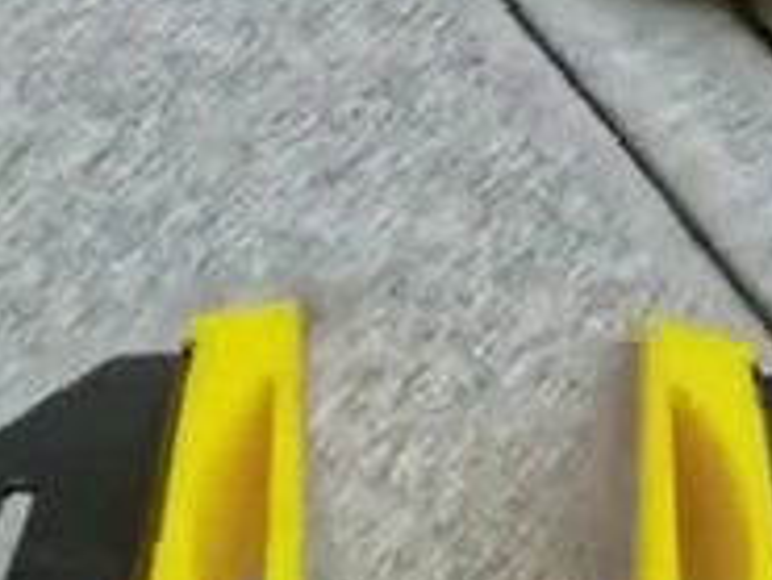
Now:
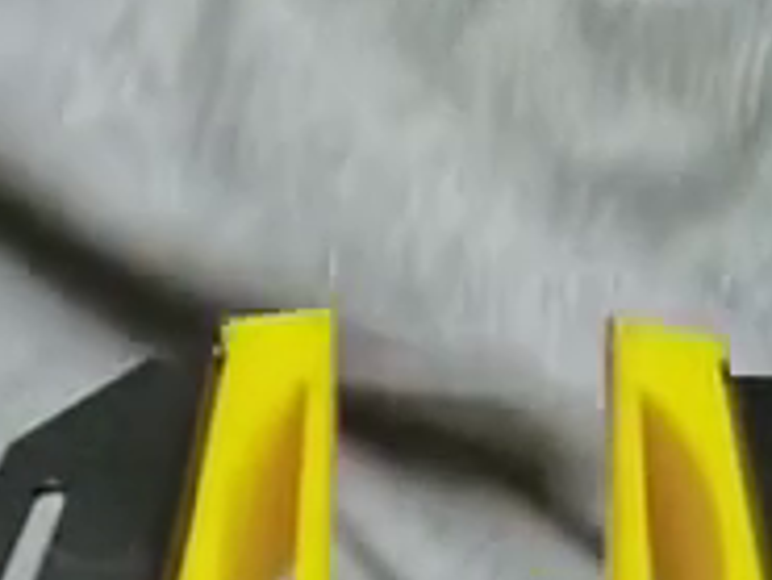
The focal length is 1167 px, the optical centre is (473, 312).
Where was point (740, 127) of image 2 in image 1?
out of view
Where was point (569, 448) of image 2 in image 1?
out of view
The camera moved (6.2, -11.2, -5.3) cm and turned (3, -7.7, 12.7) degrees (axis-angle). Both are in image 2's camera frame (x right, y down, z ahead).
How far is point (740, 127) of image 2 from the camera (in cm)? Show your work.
In image 1: out of view, so can't triangulate
Depth by eye ≈ 33.9 cm
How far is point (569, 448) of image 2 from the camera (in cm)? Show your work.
In image 1: out of view, so can't triangulate
Depth by eye ≈ 28.9 cm
